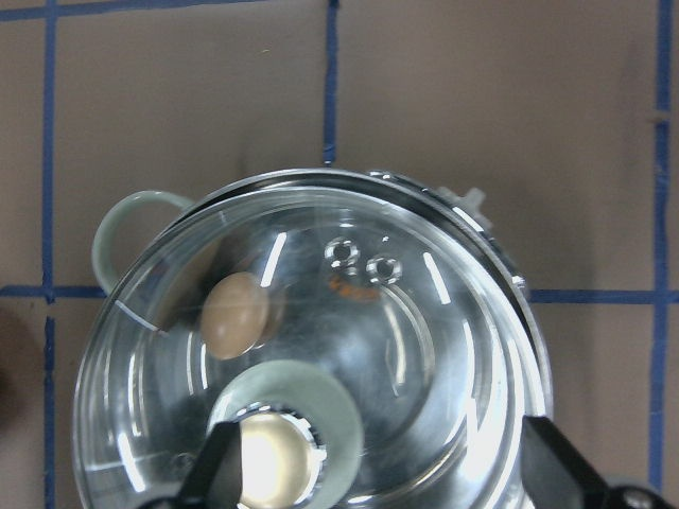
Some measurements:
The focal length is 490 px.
Give your best guess for how wide the egg at (x=234, y=315) is. Measure in centimeters. 5.0 cm.
The lid at (x=331, y=310) from the egg at (x=234, y=315), distance, in centimeters? 6.5 cm.
